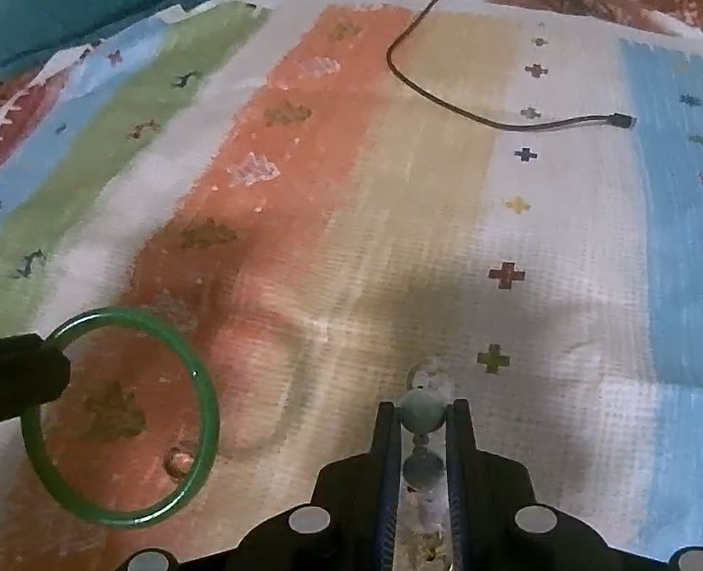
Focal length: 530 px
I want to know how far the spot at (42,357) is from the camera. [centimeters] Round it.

Approx. 15 centimeters

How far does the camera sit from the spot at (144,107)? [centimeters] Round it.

Approx. 46 centimeters

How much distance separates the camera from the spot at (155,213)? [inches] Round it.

Approx. 14 inches

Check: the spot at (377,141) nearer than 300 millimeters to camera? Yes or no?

No

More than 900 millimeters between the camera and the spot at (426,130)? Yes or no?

No

